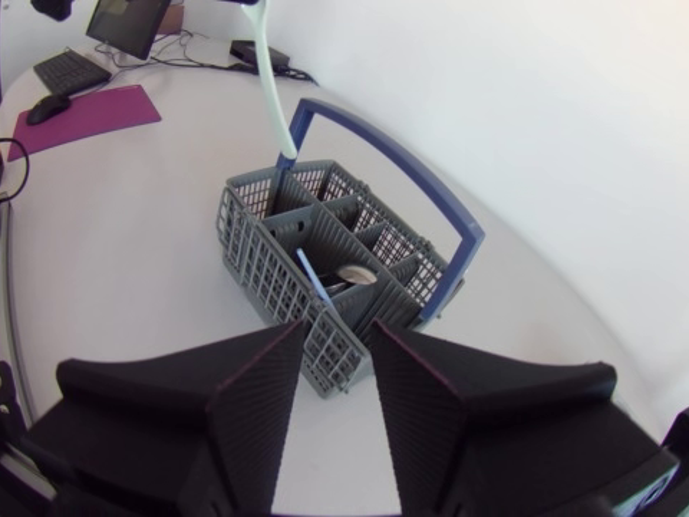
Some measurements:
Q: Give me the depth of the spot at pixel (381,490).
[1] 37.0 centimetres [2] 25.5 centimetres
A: 2
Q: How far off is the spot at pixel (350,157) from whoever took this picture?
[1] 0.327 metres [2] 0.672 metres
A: 2
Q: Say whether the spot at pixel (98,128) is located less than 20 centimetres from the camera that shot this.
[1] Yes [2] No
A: 2
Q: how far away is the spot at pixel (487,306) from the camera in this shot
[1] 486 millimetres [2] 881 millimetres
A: 1
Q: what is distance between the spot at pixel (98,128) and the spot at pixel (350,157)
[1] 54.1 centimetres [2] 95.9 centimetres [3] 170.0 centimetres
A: 1
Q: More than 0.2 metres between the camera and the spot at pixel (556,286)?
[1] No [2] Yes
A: 2
